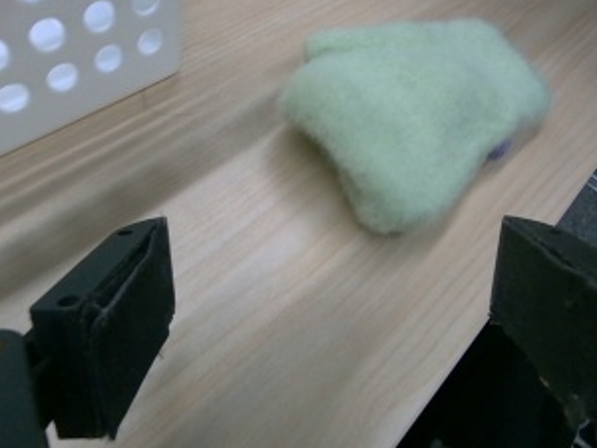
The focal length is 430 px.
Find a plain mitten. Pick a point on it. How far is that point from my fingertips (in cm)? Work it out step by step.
Where the fingertips would meet: at (337, 237), depth ≈ 11.4 cm
Plain mitten: at (416, 110), depth ≈ 14.4 cm
Ahead = object depth − fingertip depth = 14.4 − 11.4 = 3.0 cm
Right of the fingertips ≈ 2.9 cm
Down from the fingertips ≈ -4.0 cm
Total distance = √(ahead² + right² + down²) = √(3.0² + 2.9² + (-4.0)²) = 5.8 cm
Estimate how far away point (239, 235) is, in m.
0.138
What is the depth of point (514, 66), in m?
0.175
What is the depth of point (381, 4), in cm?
21.6
